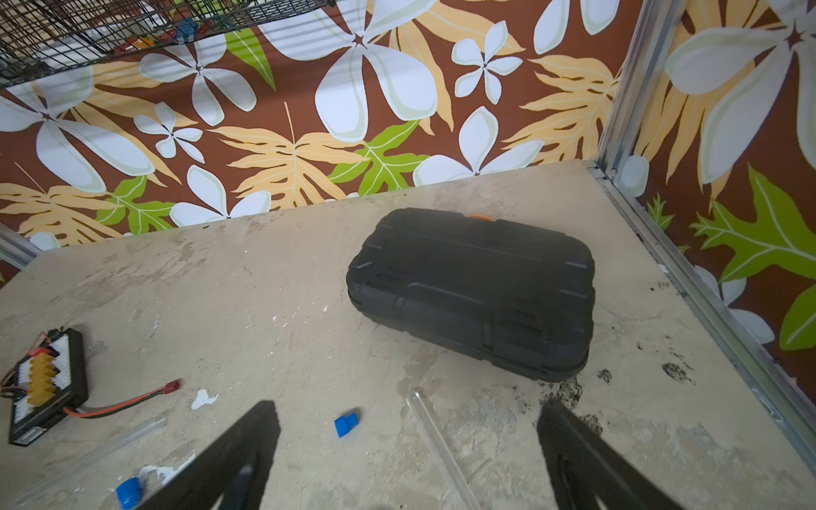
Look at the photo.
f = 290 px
**Horizontal and vertical move so the jaws point at the blue stopper located at (128, 491)?**
266 millimetres to the left and 223 millimetres down

**Tell me the along-axis distance from the gripper's tips to the black case located at (485, 287).**
around 170 millimetres

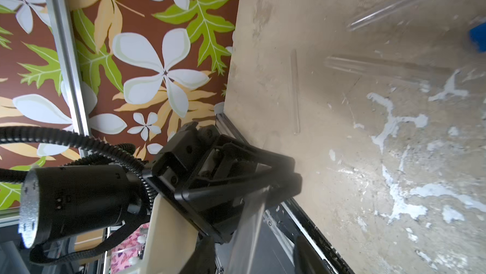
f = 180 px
**Horizontal and vertical move so the jaws point at the test tube located at (412, 72)?**
176 millimetres to the right and 61 millimetres up

**Tell me the along-axis distance from the gripper's tips to the test tube located at (412, 72).**
around 153 millimetres

